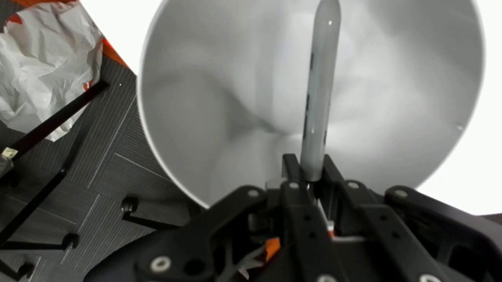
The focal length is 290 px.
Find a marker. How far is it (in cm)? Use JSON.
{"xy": [321, 86], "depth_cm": 13.3}
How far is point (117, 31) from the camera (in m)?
0.193
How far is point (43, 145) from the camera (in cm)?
109.8
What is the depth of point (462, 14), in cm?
13.0
